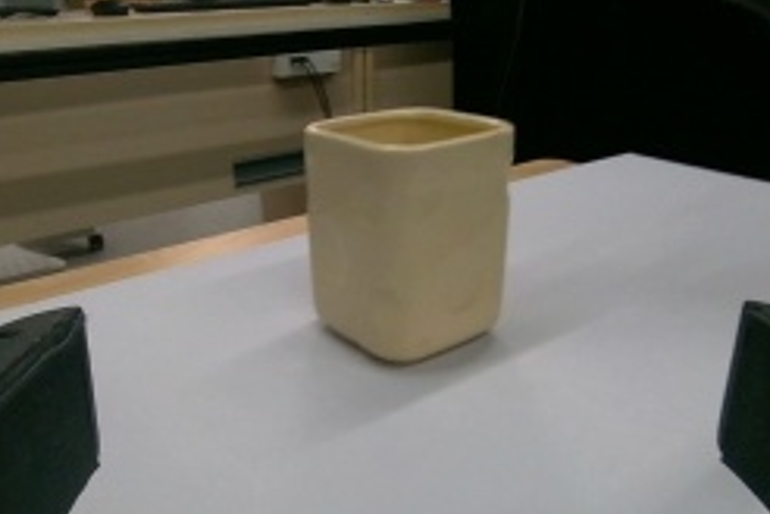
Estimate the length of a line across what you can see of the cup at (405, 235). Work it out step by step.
Real size ≈ 9.6 cm
Edge pixels: (311, 235), (505, 235)
Apparent size = 505 - 311 = 194 px
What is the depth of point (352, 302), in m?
0.337
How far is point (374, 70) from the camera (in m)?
1.718
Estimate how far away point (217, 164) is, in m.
1.600
